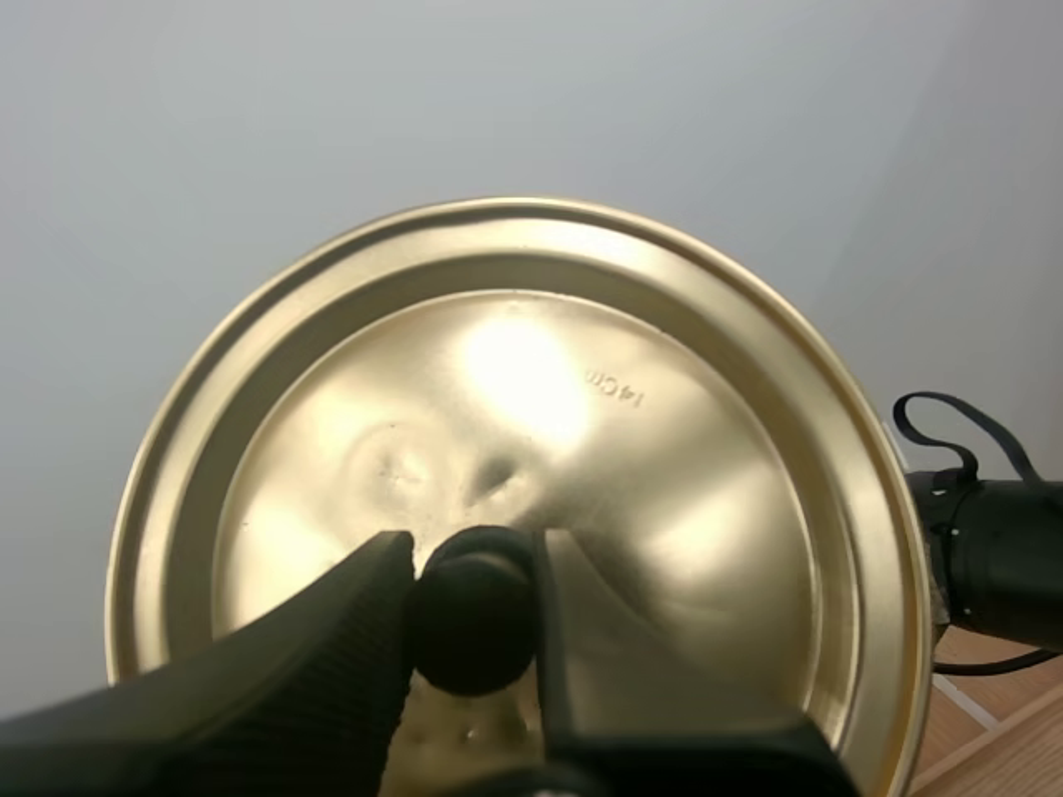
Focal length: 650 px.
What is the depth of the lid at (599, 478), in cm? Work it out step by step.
Real size ~ 15.9 cm
Opposite edges: (160, 412), (917, 527)
Size in pixels = sqrt((917 - 160)**2 + (527 - 412)**2) = 766 px
Distance = focal length * real size / size in pixels = 650 * 15.9 / 766 = 13.5 cm
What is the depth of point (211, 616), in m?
0.149
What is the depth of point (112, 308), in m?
0.400
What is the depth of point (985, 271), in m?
0.566
